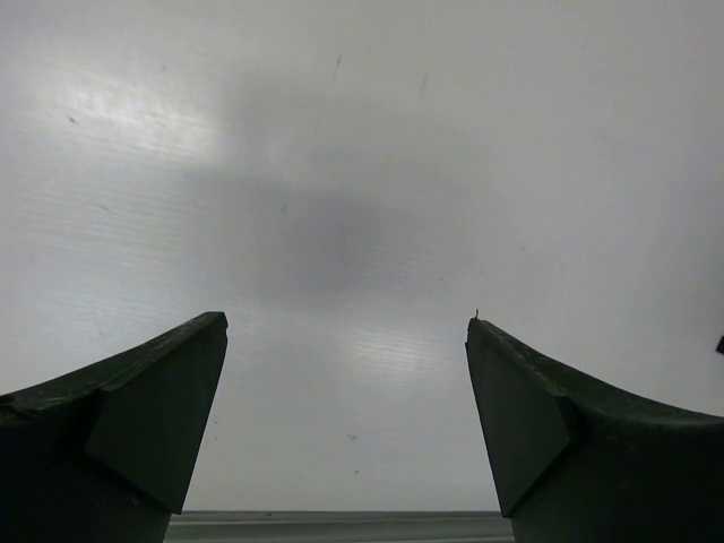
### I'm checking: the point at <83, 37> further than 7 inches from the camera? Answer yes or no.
Yes.

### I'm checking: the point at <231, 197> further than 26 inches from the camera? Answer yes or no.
No.

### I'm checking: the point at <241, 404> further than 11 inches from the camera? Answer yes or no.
Yes.

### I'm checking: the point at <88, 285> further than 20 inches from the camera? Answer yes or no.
No.

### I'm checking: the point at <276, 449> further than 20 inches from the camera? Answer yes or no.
No.

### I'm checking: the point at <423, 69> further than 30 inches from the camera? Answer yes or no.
No.

